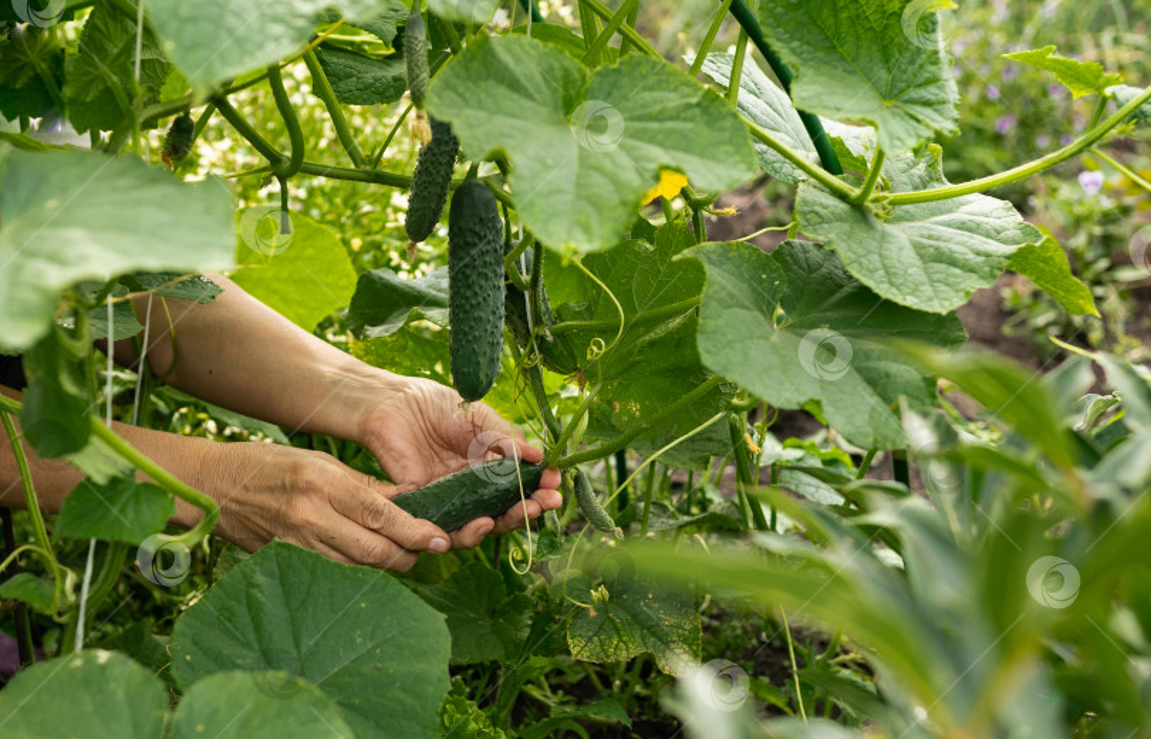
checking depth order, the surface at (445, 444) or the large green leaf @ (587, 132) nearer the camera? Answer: The large green leaf @ (587, 132)
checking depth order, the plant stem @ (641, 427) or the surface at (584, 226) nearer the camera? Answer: The surface at (584, 226)
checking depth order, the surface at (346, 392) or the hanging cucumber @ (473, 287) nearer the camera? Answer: The hanging cucumber @ (473, 287)
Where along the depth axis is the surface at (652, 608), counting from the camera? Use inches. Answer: 42 inches
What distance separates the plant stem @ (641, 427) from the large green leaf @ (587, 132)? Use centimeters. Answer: 24 centimeters
